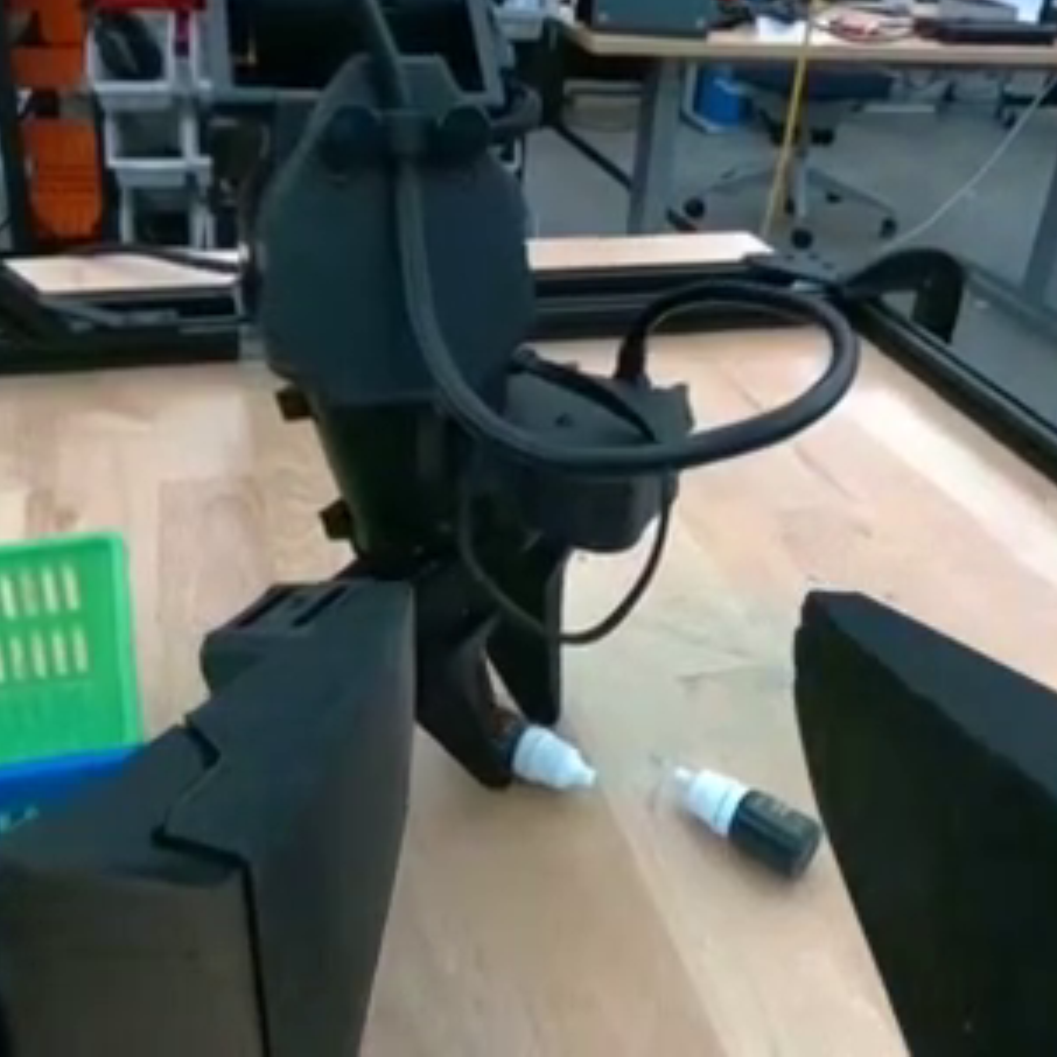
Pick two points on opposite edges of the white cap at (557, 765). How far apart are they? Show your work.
Real size ≈ 3.0 cm
Edge pixels: (515, 744), (594, 783)
Size in pixels = sqrt((594 - 515)^2 + (783 - 744)^2) = 88 px
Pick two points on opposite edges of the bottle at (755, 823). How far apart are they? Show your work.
Real size ≈ 5.0 cm
Edge pixels: (673, 778), (814, 856)
Size in pixels = sqrt((814 - 673)^2 + (856 - 778)^2) = 161 px
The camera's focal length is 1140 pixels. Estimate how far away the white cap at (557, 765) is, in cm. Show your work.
Distance from the camera = focal length * real size / size in pixels = 1140 * 3.0 / 88 = 38.9 cm
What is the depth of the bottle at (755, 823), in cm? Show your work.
Distance from the camera = focal length * real size / size in pixels = 1140 * 5.0 / 161 = 35.4 cm
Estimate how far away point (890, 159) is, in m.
4.077
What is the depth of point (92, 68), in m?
2.102
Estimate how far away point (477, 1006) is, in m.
0.307
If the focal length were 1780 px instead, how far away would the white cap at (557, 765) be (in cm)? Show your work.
Distance from the camera = focal length * real size / size in pixels = 1780 * 3.0 / 88 = 60.7 cm
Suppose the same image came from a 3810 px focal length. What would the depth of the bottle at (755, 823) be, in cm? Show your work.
Distance from the camera = focal length * real size / size in pixels = 3810 * 5.0 / 161 = 118.3 cm
